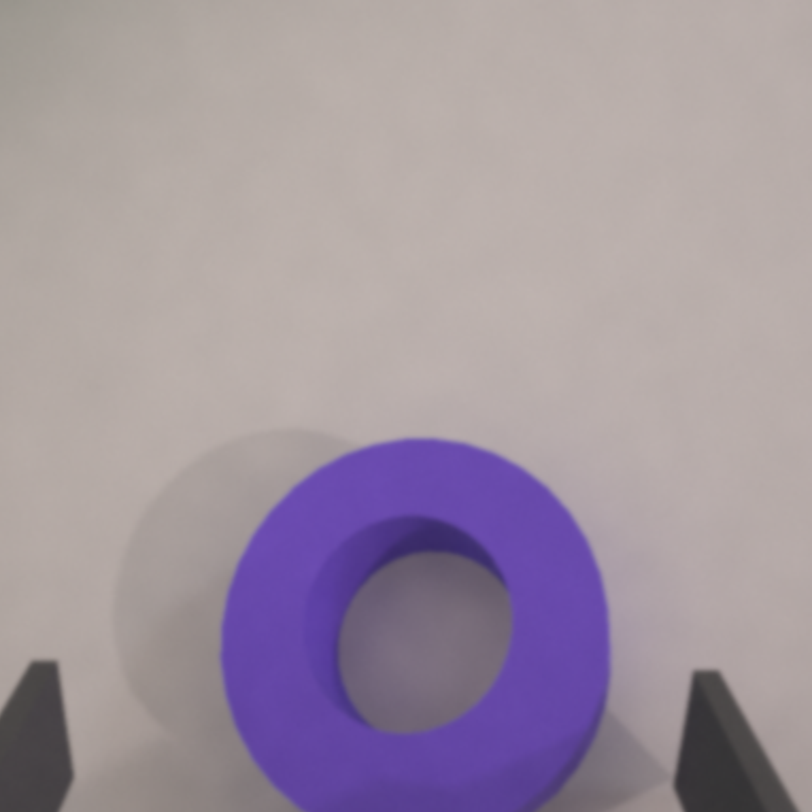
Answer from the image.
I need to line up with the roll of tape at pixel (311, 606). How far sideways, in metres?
left 0.010m
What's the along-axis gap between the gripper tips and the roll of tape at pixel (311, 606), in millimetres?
18mm
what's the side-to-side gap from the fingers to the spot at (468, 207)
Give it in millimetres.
right 20mm
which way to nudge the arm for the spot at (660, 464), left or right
right
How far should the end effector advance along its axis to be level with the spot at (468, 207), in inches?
3.6in
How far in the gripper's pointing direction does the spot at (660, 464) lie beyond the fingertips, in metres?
0.038m
